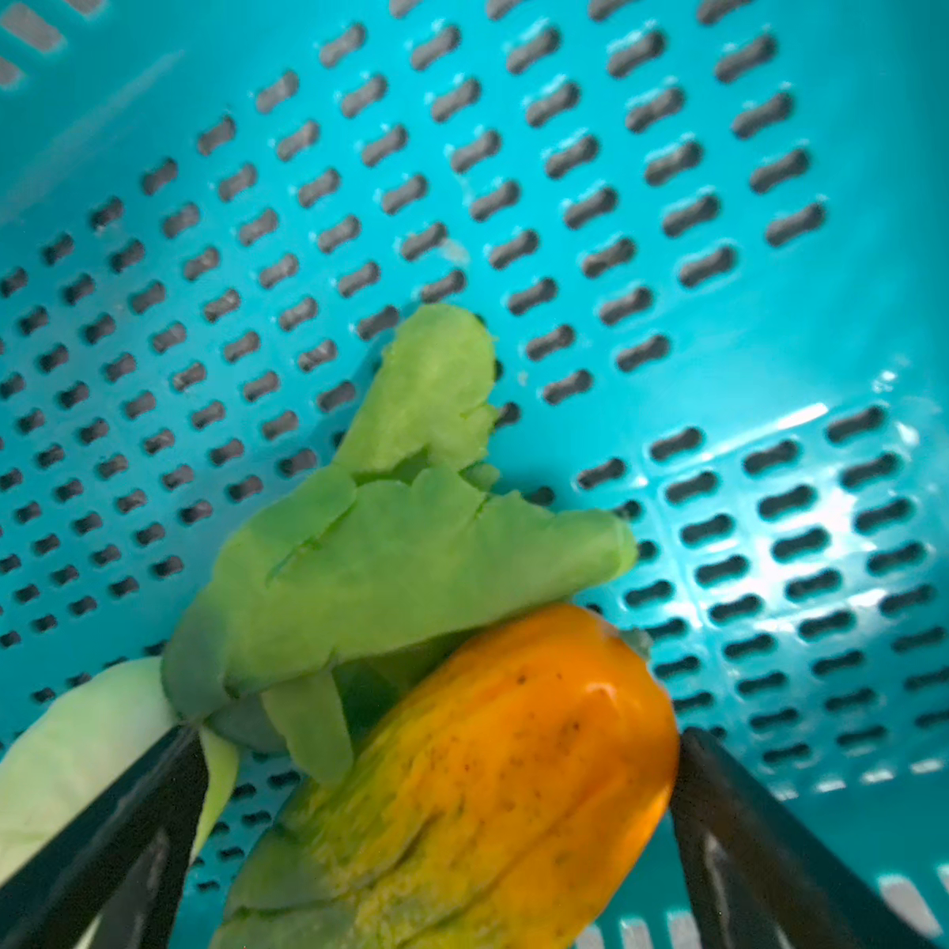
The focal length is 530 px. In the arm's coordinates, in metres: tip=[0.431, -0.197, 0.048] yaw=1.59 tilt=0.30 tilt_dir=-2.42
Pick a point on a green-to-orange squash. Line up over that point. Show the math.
Green-to-orange squash: pixel (484, 828)
Going straight down, the gripper lands at: (429, 765)
Error right in the picture ≈ 0.011 m
Error up in the picture ≈ -0.001 m
Picture right, in the arm's axes = (cos(yaw), sin(yaw)) = (cos(1.59), sin(1.59)) = (-0.019, 1.000)
Picture up, in the arm's axes = (-sin(yaw), cos(yaw)) = (-1.000, -0.019)
Move = error right × picture right + error up × picture up = 0.011 × (-0.019, 1.000) + (-0.001) × (-1.000, -0.019) = (0.001, 0.011) m
New position = tip + move = (0.431, -0.197) + (0.001, 0.011) = (0.432, -0.186) m
Length of the move = √(0.001² + 0.011²) = 0.011 m
Lined up before the move (within 0.02 m)? 0.011 < 0.02, so yes
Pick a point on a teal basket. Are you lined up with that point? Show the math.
Teal basket: pixel (57, 245)
Going straight down, the gripper lands at: (429, 765)
Error right in the picture ≈ -0.096 m
Error up in the picture ≈ 0.088 m
Picture right, in the arm's axes = (cos(yaw), sin(yaw)) = (cos(1.59), sin(1.59)) = (-0.019, 1.000)
Picture up, in the arm's axes = (-sin(yaw), cos(yaw)) = (-1.000, -0.019)
Move = error right × picture right + error up × picture up = -0.096 × (-0.019, 1.000) + 0.088 × (-1.000, -0.019) = (-0.086, -0.098) m
New position = tip + move = (0.431, -0.197) + (-0.086, -0.098) = (0.345, -0.295) m
Length of the move = √((-0.086)² + (-0.098)²) = 0.130 m
Lined up (within 0.02 m)? 0.130 ≥ 0.02, so no
